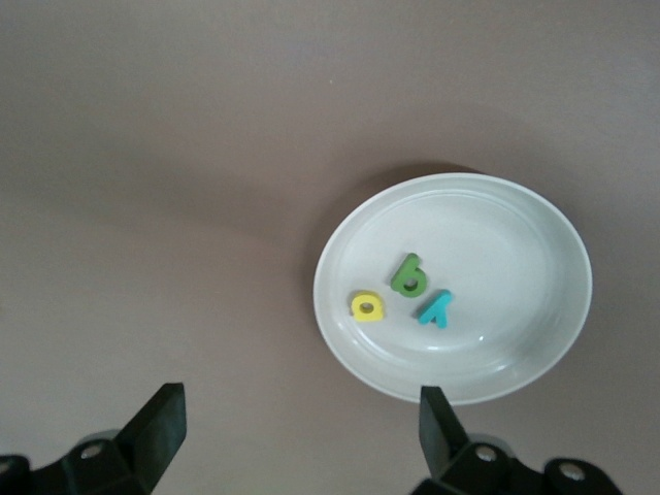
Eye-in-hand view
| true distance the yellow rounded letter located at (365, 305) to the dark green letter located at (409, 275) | 4.8 cm |
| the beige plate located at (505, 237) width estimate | 19.7 cm |
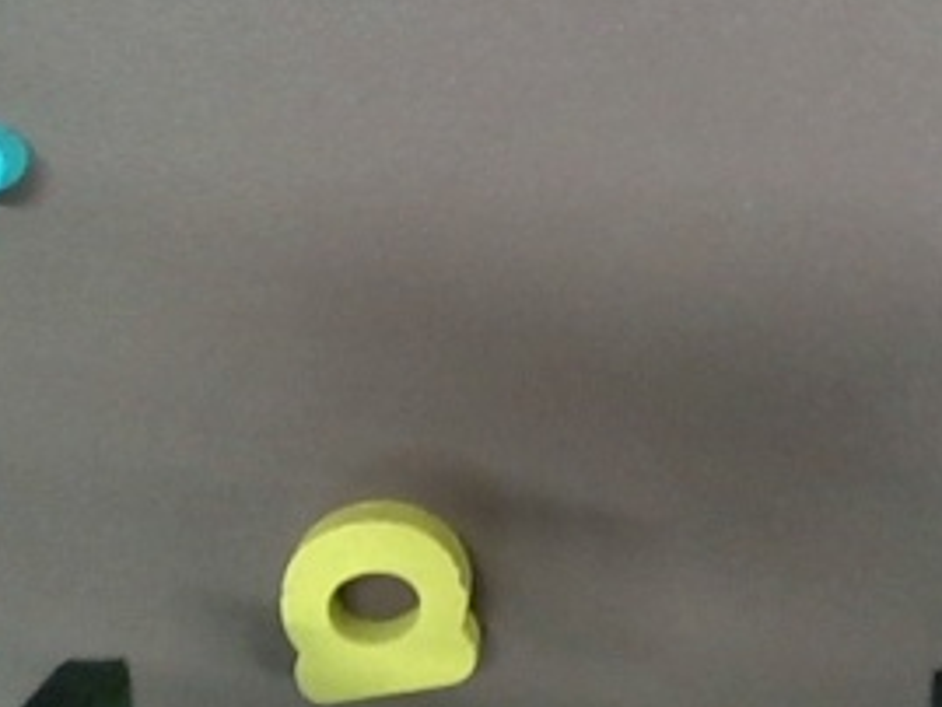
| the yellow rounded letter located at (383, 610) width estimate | 2.6 cm |
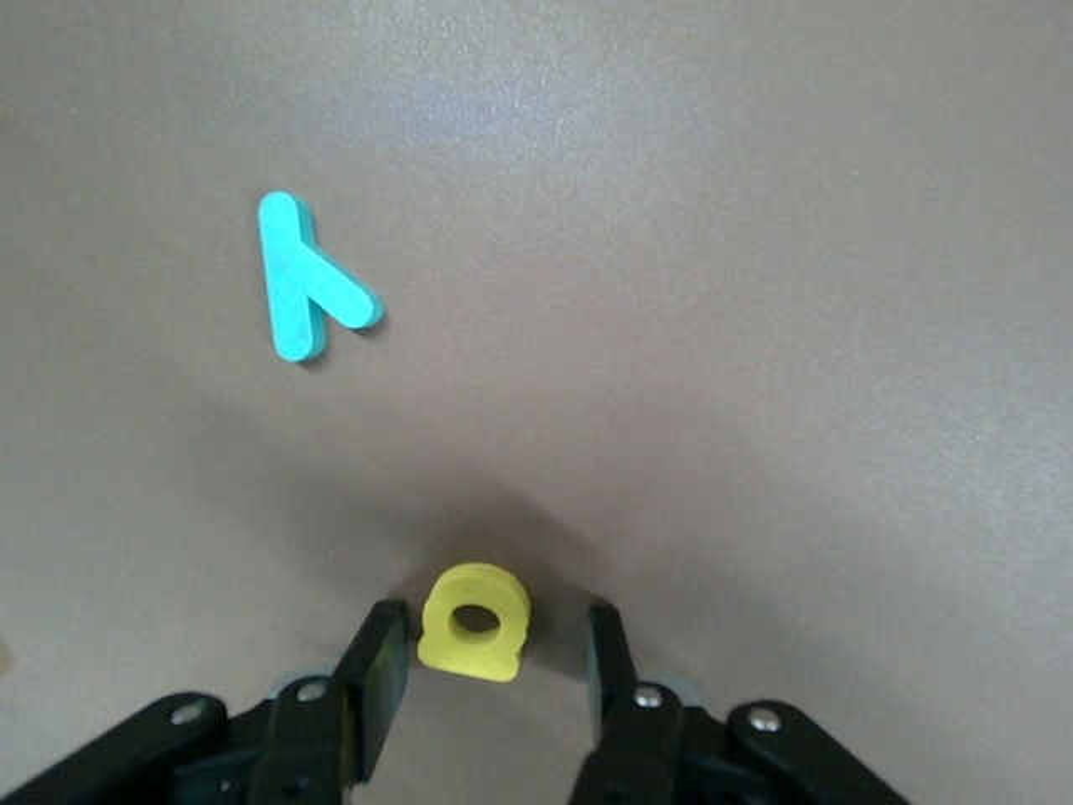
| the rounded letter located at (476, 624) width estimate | 2.5 cm |
